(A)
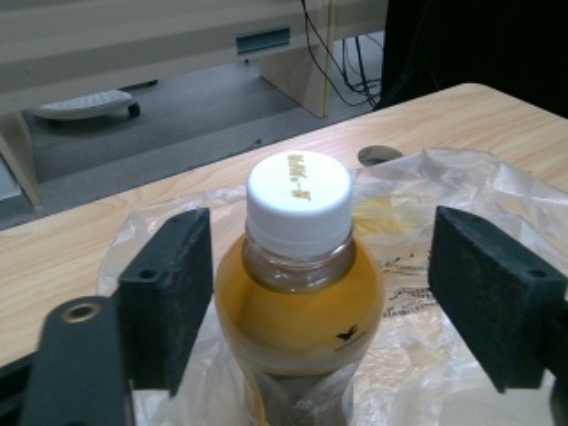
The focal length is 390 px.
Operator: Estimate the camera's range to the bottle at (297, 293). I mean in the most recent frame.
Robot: Estimated at 11 centimeters.
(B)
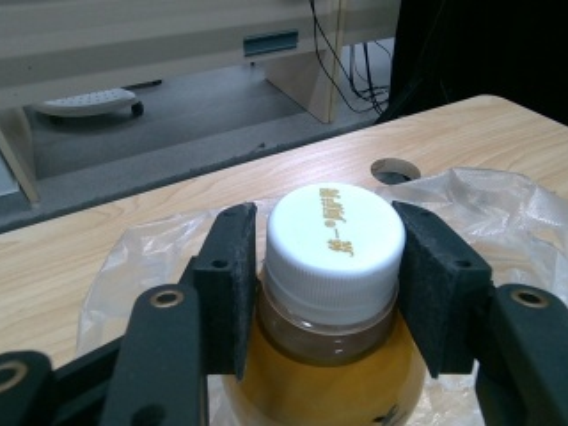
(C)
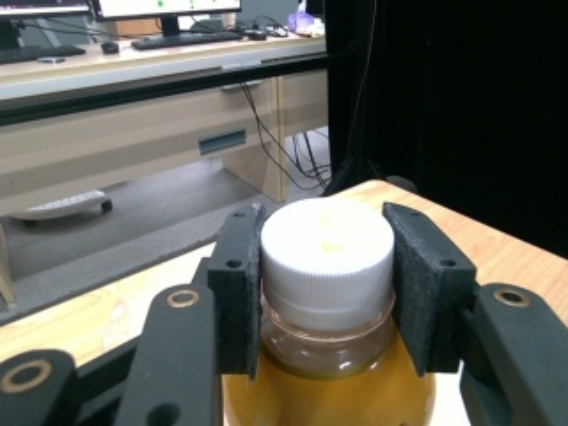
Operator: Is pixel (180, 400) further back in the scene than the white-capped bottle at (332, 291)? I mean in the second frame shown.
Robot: No
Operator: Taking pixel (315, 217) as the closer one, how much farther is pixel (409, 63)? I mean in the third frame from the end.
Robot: by 126 centimeters
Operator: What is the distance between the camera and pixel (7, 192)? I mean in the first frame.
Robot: Its depth is about 122 centimeters.
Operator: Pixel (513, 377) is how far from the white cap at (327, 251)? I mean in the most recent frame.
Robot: ~4 centimeters
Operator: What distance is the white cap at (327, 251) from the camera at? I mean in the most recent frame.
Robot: Looks like 9 centimeters.
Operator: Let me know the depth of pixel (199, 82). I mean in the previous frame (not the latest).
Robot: Looks like 200 centimeters.
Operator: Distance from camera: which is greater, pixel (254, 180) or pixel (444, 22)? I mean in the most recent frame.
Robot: Pixel (254, 180) is deeper.
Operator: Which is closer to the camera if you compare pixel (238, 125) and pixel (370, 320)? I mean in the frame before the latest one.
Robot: Pixel (370, 320) is nearer the lens.
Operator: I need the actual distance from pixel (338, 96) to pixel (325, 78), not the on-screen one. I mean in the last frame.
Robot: Close to 31 centimeters.
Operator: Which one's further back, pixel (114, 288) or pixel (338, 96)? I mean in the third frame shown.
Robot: Pixel (338, 96) sits farther back.
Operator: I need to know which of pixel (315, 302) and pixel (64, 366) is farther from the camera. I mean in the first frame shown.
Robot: Pixel (315, 302), I'd say.
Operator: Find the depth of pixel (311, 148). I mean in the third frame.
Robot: Approximately 202 centimeters.
